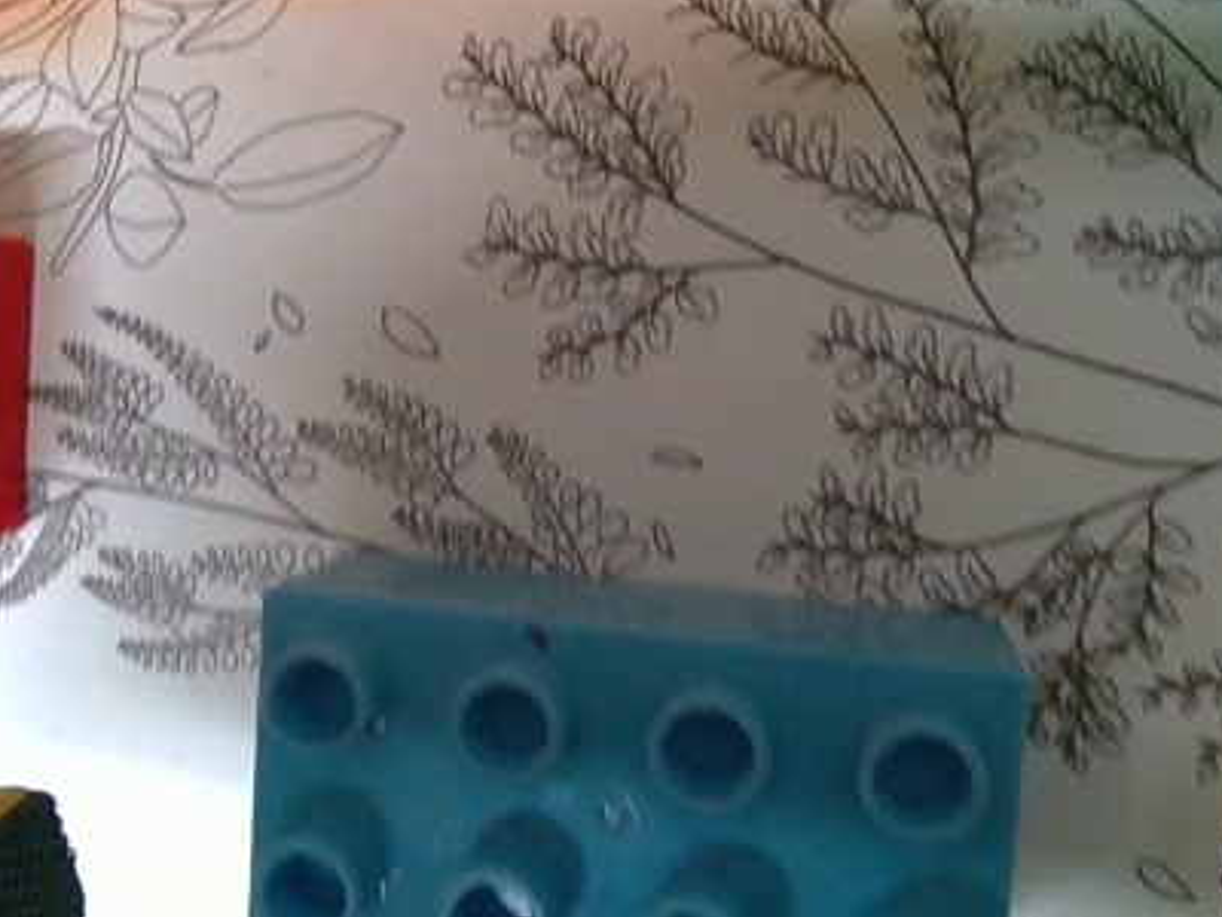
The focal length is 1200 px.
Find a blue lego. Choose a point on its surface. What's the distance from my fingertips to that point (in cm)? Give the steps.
Where the fingertips would meet: at (653, 832), depth ≈ 9.3 cm
Blue lego: at (612, 793), depth ≈ 9.6 cm
Ahead = object depth - fingertip depth = 9.6 - 9.3 = 0.3 cm
Right of the fingertips ≈ -0.3 cm
Down from the fingertips ≈ -0.2 cm
Straight-line distance = sqrt(ahead^2 + right^2 + down^2) = sqrt(0.3^2 + (-0.3)^2 + (-0.2)^2) = 0.5 cm
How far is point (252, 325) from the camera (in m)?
0.12
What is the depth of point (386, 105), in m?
0.12
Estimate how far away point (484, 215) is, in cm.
11.7
